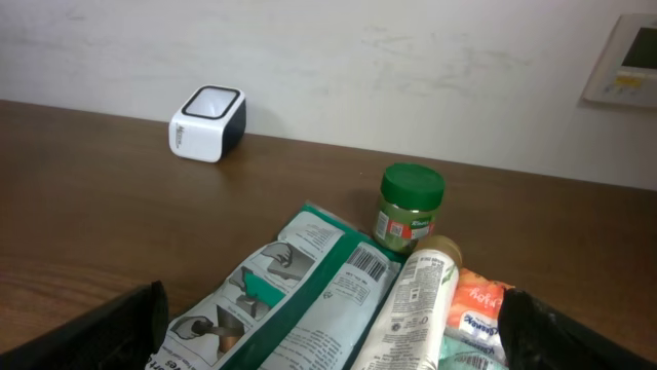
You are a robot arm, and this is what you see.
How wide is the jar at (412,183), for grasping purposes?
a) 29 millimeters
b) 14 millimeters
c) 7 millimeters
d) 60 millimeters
d
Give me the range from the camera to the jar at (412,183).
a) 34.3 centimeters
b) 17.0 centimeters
a
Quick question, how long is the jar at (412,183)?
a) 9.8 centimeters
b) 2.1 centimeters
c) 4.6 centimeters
a
